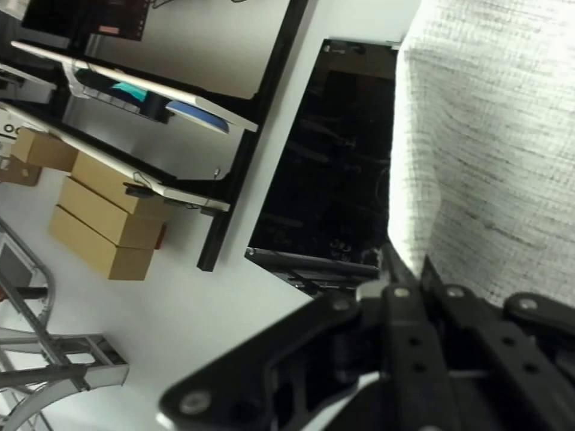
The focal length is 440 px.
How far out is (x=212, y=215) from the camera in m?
1.749

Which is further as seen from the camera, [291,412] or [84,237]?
[84,237]

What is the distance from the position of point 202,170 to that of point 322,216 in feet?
2.165

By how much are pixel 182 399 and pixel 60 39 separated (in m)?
2.939

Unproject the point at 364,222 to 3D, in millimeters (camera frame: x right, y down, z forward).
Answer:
(261, 25, 1472)

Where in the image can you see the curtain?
(544, 174)

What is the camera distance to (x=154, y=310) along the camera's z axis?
6.656 ft

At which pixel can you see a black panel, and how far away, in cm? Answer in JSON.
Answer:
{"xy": [329, 161], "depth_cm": 160.4}

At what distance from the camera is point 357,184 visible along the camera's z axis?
1512 millimetres

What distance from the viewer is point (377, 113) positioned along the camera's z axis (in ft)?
4.986

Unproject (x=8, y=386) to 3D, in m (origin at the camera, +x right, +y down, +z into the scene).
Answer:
(-0.968, 0.596, 1.606)

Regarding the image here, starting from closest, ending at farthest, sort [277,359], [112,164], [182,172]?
[277,359], [112,164], [182,172]

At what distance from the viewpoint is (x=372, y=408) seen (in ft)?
0.283

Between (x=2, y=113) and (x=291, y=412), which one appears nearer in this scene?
(x=291, y=412)

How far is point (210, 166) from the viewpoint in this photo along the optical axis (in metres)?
1.939

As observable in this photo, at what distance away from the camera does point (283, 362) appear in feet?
0.323

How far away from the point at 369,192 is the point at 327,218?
18.5 cm

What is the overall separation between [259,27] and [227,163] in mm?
621

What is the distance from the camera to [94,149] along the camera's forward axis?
1711mm
